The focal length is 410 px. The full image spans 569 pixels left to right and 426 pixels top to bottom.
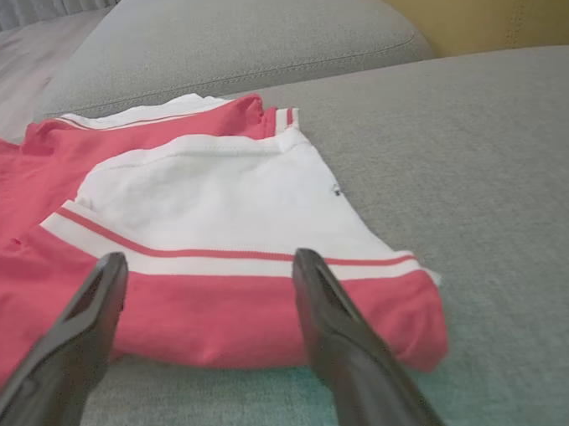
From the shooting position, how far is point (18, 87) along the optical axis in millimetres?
1754

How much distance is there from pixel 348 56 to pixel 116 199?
0.41 meters

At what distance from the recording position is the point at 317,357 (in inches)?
3.38

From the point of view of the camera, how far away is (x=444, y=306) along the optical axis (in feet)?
0.52

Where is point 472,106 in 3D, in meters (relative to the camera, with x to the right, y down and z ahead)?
(0.115, -0.066, 0.285)

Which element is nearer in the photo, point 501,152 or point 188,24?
point 501,152

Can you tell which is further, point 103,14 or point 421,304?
point 103,14

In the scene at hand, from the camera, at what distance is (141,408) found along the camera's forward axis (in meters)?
0.13

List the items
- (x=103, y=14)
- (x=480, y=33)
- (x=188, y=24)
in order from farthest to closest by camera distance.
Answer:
1. (x=103, y=14)
2. (x=188, y=24)
3. (x=480, y=33)

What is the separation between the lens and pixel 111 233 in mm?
173

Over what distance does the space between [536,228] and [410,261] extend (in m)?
0.07

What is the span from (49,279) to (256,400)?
10.1 centimetres

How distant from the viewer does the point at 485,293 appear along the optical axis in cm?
16.4

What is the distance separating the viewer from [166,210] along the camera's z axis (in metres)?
0.19

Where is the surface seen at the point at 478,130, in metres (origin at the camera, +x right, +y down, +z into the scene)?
(0.107, -0.046, 0.258)

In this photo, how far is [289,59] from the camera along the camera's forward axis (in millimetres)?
524

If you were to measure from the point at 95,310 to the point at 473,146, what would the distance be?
0.726 feet

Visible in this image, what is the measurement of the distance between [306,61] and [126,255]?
420 millimetres

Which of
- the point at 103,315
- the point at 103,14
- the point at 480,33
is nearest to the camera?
the point at 103,315

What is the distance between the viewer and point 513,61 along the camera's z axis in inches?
14.14

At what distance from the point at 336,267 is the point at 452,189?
8.5 centimetres

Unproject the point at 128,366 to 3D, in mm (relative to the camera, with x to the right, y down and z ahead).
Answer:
(-57, 57, 143)

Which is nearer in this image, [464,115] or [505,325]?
[505,325]
